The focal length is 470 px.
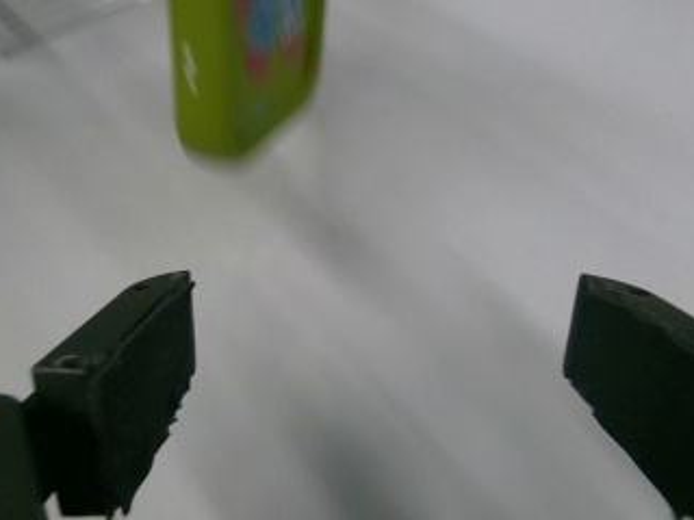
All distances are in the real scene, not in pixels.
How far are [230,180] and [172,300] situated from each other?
0.12 m

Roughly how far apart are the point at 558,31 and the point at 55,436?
0.28 m

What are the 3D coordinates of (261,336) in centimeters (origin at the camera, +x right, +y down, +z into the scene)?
(-2.8, 2.5, 15.4)

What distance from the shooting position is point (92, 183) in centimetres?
19.0

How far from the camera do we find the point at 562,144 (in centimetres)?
20.4

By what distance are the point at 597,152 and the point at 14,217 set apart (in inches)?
9.41

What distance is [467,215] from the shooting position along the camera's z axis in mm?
182

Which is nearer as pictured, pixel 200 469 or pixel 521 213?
pixel 200 469

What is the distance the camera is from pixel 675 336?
0.07m

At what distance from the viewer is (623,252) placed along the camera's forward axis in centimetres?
17.4

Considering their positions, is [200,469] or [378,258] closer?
[200,469]

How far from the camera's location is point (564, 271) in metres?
0.17

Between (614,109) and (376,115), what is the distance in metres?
0.11

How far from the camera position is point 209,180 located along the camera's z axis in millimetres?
191

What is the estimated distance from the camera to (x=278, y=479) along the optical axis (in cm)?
13.1

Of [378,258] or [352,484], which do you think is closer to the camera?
[352,484]

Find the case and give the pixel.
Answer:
(243,70)

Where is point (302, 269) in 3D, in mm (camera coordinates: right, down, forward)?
(-16, 3, 168)
